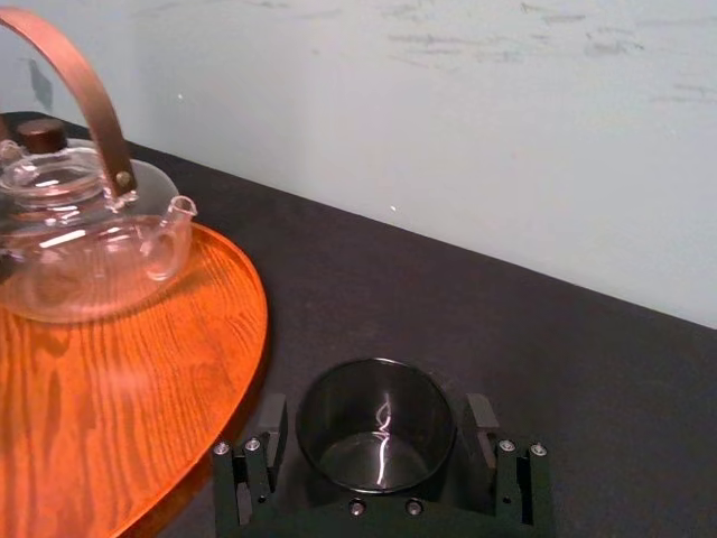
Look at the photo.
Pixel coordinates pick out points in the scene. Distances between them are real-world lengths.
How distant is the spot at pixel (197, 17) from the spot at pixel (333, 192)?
~221 millimeters
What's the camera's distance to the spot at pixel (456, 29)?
I'd say 315 millimeters.
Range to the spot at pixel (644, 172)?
The spot at pixel (644, 172) sits about 295 millimeters away.
